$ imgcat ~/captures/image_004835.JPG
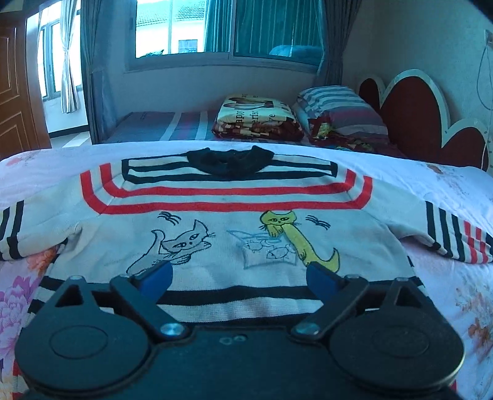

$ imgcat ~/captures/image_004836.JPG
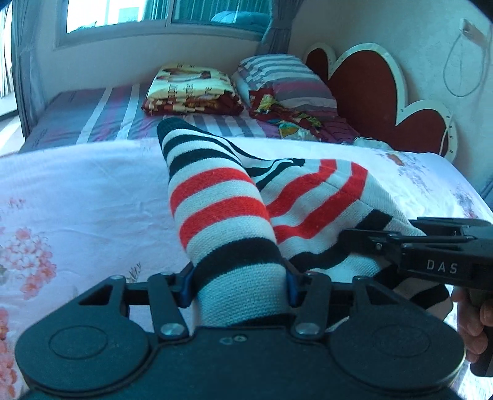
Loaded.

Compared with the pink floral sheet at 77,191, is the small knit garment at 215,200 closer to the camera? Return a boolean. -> true
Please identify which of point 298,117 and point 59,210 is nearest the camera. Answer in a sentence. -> The nearer to the camera, of point 298,117 and point 59,210, is point 59,210.
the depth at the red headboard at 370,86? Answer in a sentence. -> The camera sees the red headboard at 370,86 at a depth of 42.3 inches.
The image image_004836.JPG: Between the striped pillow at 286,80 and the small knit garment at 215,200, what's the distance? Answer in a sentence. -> Taking depth into account, the striped pillow at 286,80 and the small knit garment at 215,200 are 47.9 inches apart.
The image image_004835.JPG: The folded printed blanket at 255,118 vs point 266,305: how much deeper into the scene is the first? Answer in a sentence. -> Subtracting the depth of point 266,305 from that of the folded printed blanket at 255,118 gives 38.2 inches.
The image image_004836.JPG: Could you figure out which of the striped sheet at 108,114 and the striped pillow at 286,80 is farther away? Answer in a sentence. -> For the striped sheet at 108,114 versus the striped pillow at 286,80, the deeper object is the striped pillow.
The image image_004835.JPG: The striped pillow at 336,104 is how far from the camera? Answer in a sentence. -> From the lens, the striped pillow at 336,104 is about 47.8 inches away.
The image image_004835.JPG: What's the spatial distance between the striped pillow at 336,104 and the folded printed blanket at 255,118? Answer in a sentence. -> distance from the striped pillow at 336,104 to the folded printed blanket at 255,118 is roughly 21.0 inches
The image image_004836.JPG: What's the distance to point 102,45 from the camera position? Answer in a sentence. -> Point 102,45 is at a depth of 40.1 inches.
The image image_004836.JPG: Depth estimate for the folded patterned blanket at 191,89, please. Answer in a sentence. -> In camera coordinates, the folded patterned blanket at 191,89 has a depth of 38.2 inches.
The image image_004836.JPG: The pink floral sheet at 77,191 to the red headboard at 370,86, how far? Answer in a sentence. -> The actual distance between the pink floral sheet at 77,191 and the red headboard at 370,86 is close to 58.4 inches.
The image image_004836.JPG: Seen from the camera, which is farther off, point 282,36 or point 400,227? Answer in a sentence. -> Of point 282,36 and point 400,227, the more distant from the viewpoint is point 282,36.
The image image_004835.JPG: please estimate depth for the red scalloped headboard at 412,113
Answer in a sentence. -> The distance from the camera to the red scalloped headboard at 412,113 comes out to 41.8 inches.
